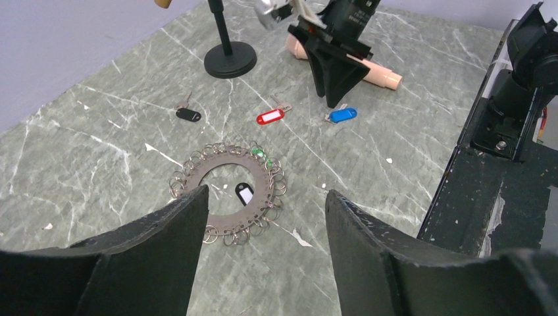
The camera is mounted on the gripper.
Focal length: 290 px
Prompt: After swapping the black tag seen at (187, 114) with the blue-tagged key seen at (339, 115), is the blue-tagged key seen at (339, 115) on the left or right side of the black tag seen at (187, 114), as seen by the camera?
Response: left

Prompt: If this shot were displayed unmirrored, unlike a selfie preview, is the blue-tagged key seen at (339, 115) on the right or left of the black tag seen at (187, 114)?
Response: right

